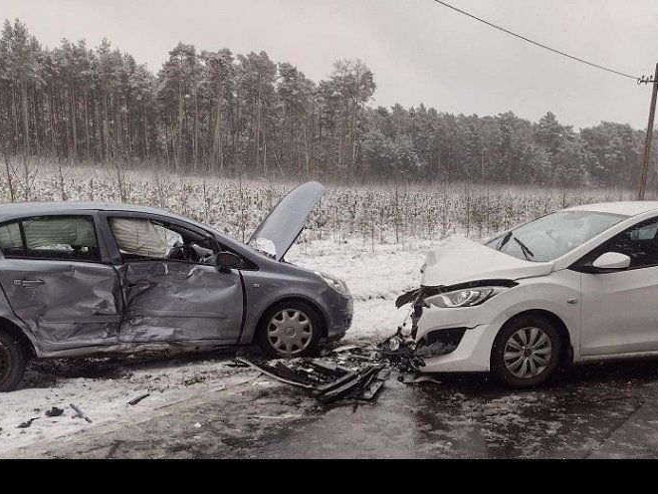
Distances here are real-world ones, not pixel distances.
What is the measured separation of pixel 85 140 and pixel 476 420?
59.4 meters

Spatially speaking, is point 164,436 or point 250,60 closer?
point 164,436

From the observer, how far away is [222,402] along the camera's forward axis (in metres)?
4.24

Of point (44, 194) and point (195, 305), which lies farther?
point (44, 194)

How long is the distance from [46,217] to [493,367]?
4.12 m

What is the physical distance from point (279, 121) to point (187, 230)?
5005 cm

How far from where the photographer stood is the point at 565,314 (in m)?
4.37

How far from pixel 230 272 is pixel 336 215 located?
36.9 feet

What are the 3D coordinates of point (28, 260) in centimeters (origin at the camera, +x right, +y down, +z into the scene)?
(-255, 11, 460)

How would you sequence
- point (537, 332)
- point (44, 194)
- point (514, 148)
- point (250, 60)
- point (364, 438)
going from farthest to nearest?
point (514, 148) > point (250, 60) > point (44, 194) > point (537, 332) > point (364, 438)

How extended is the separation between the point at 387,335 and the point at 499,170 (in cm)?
5942

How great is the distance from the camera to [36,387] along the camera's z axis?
15.1 ft

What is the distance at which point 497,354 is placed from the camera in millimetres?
4341

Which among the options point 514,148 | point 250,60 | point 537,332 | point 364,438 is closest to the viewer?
point 364,438

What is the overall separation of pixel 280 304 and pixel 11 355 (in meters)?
2.33

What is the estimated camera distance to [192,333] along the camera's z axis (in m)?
5.02

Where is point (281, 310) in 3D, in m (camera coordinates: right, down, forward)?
(-0.48, 0.64, 5.35)

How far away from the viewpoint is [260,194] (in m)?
18.0

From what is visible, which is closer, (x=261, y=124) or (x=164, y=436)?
(x=164, y=436)

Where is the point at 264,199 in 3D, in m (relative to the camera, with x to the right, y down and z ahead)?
(-2.10, -1.55, 17.34)

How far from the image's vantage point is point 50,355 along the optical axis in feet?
15.2

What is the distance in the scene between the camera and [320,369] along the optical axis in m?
4.95

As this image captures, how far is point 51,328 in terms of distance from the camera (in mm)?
4593
